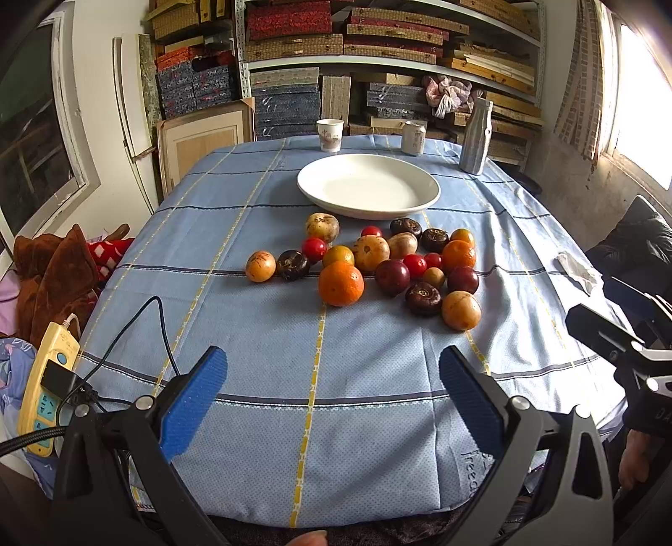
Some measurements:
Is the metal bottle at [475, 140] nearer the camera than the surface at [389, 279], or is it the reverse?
surface at [389, 279]

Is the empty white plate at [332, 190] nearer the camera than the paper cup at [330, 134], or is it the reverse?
empty white plate

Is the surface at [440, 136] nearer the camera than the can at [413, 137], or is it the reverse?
can at [413, 137]

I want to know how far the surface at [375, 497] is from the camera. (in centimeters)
13.0

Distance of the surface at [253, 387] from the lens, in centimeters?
20.6

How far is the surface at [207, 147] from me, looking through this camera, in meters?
1.237

